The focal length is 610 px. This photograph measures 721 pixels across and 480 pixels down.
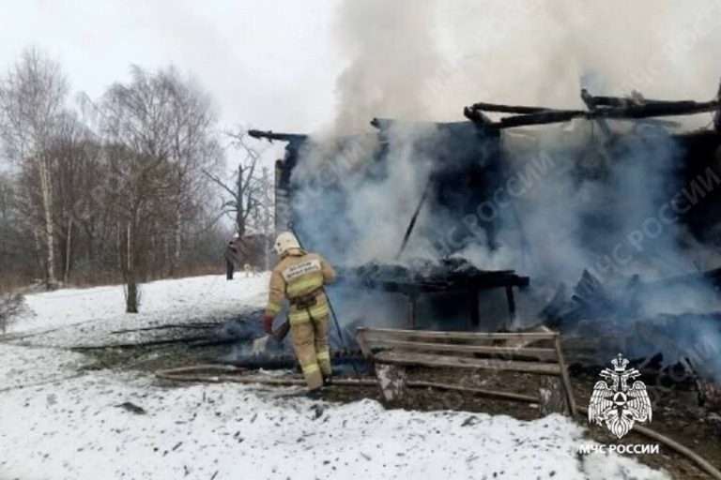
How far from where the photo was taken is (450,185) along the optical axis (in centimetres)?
1060

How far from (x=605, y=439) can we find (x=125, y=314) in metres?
11.1

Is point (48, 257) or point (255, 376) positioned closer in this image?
point (255, 376)

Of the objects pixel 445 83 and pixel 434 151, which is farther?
pixel 445 83

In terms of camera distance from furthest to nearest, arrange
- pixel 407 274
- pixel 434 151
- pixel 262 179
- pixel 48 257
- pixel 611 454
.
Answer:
1. pixel 262 179
2. pixel 48 257
3. pixel 434 151
4. pixel 407 274
5. pixel 611 454

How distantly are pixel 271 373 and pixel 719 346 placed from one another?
196 inches

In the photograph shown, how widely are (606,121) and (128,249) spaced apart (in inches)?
409

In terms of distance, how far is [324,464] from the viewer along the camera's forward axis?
4.54 metres

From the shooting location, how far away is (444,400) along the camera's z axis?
589cm

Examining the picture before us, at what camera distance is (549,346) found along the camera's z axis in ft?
17.8

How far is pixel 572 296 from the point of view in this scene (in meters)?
8.57

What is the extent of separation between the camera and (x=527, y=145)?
10.4 metres

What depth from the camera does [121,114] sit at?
30953 millimetres

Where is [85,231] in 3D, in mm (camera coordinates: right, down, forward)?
(-15204, -494, 33594)

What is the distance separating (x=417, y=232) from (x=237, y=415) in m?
5.65

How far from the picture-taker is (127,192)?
46.7ft

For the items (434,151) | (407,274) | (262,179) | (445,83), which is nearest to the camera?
(407,274)

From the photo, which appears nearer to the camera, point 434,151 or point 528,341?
point 528,341

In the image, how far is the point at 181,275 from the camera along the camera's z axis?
27672 millimetres

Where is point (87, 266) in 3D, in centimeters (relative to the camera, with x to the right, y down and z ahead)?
(-1292, 127, 2873)

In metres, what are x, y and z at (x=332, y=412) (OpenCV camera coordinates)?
(-0.26, 1.60, 5.59)

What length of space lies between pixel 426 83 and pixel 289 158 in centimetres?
319

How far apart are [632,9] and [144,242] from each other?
40.3ft
